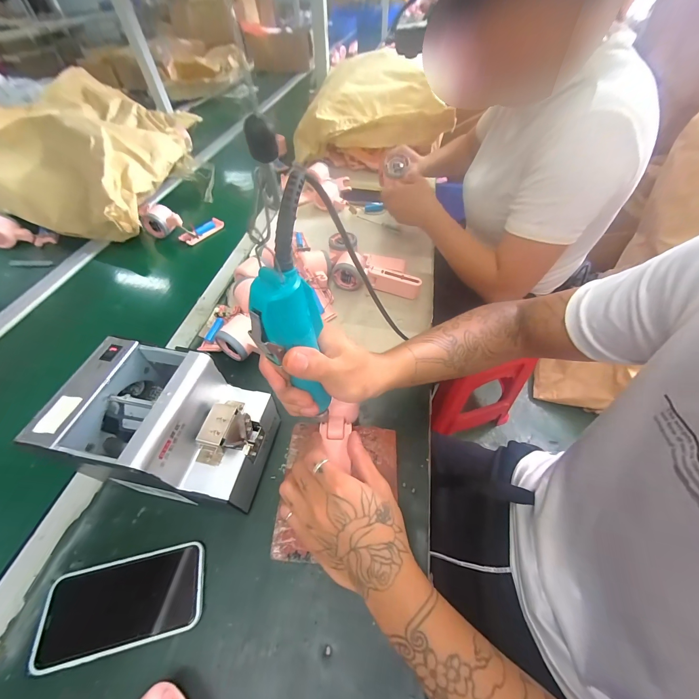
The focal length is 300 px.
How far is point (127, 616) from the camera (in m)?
0.292
